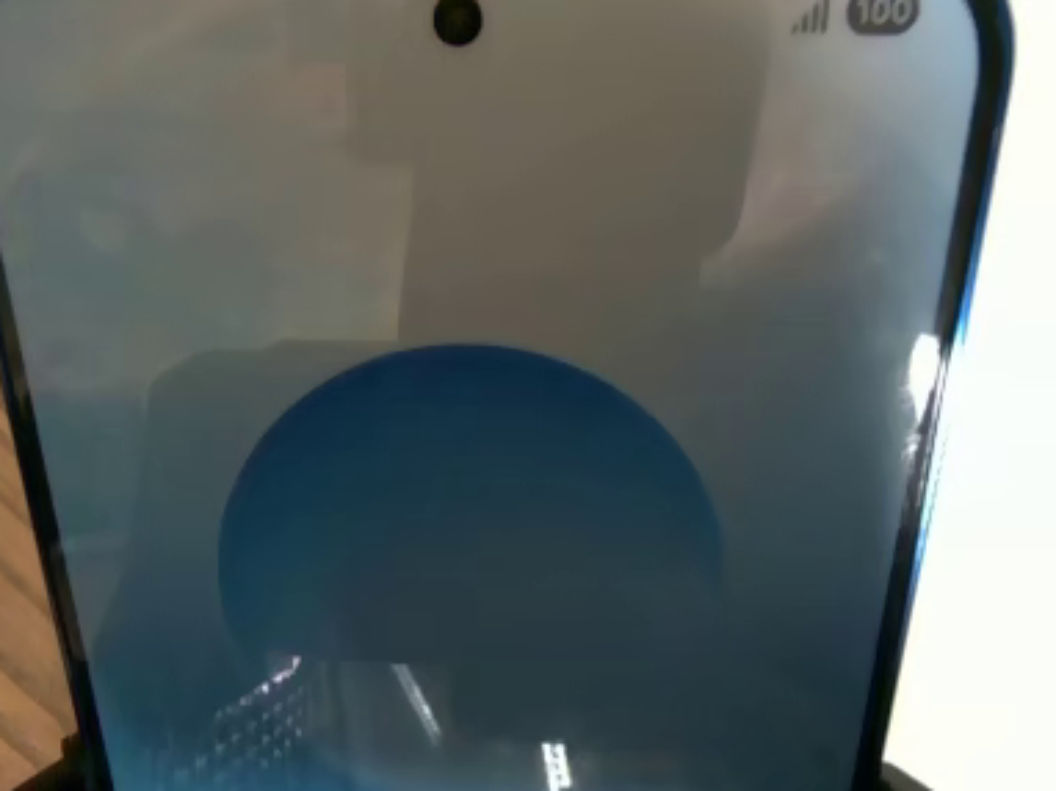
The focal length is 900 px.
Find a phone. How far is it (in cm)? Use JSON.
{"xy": [474, 275], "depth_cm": 7.1}
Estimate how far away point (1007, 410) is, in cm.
39.8
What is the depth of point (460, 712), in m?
0.085
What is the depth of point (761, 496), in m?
0.076
